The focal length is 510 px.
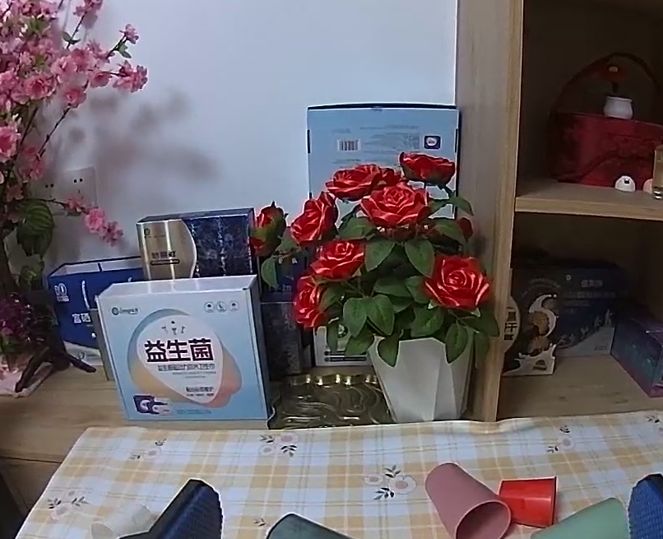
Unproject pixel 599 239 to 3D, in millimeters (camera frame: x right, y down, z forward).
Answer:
(569, -77, 982)

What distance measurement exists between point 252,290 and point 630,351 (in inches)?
29.43

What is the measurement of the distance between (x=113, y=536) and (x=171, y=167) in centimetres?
74.9

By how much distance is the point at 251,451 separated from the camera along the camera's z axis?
2.362ft

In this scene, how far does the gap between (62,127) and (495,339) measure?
1.015m

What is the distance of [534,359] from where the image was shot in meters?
0.913

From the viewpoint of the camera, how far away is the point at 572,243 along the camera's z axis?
39.01 inches

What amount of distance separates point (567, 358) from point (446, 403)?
408mm

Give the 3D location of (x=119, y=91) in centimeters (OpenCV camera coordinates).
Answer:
(-46.9, -39.1, 98.9)

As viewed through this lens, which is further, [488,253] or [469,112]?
[469,112]

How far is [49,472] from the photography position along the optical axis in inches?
30.68

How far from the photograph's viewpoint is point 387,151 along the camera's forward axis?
0.905 meters

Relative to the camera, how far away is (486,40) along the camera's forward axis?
66.8 cm

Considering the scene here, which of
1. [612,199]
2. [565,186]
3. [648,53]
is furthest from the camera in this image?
[648,53]

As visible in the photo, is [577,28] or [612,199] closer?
[612,199]

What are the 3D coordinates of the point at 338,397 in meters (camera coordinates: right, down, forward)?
(0.010, 0.231, 0.903)

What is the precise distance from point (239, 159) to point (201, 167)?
0.276 ft

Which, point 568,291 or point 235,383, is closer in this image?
point 235,383

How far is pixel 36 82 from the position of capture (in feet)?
2.335

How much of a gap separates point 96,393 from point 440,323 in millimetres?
743

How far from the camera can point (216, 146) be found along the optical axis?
1012 mm

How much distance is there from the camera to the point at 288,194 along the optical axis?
3.379 ft

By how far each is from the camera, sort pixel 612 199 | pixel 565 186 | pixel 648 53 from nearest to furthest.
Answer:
pixel 612 199, pixel 565 186, pixel 648 53
